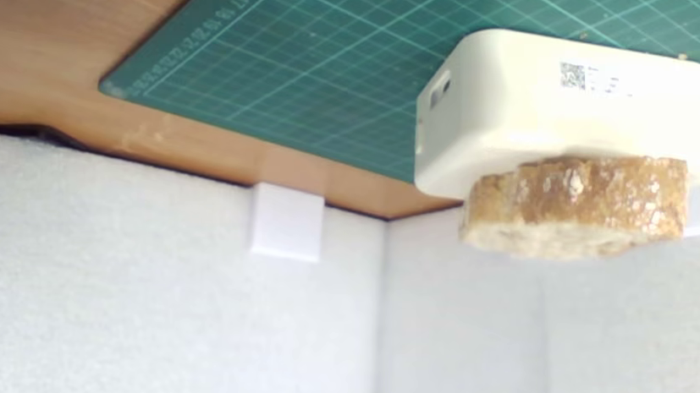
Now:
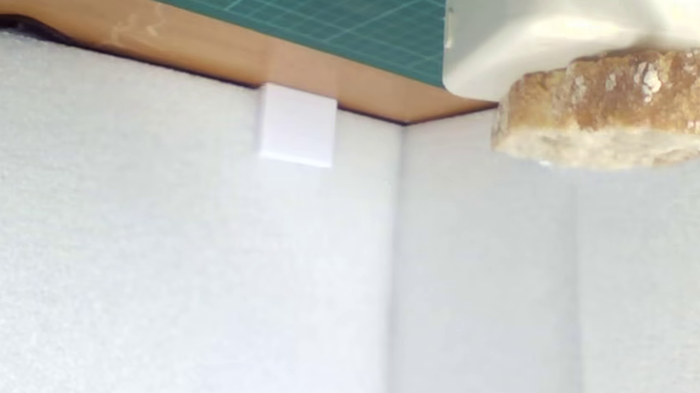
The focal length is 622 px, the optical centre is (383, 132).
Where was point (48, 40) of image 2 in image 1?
[65, 146]
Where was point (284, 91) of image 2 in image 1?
[276, 190]
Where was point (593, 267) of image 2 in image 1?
[564, 353]
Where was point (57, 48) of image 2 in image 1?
[73, 154]
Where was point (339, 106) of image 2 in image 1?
[327, 203]
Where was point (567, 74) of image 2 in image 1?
[514, 177]
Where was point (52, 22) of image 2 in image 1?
[70, 131]
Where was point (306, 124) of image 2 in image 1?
[296, 220]
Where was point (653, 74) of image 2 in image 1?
[576, 179]
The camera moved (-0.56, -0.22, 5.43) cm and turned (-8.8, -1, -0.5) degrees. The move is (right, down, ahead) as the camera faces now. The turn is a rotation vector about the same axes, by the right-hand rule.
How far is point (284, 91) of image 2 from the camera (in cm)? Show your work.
Match in image 1: (276, 190)
Lens distortion: small
Corrected for the turn = (276, 190) rotated by (8.8, 1, 0.5) degrees = (287, 93)
Disparity in x = 287 - 284 = 3 px, too small to triangulate
Depth ≈ 59.9 cm
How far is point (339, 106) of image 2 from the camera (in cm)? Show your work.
Match in image 1: (327, 203)
Lens distortion: small
Corrected for the turn = (327, 203) rotated by (8.8, 1, 0.5) degrees = (338, 107)
Disparity in x = 338 - 339 = -1 px, too small to triangulate
Depth ≈ 65.6 cm
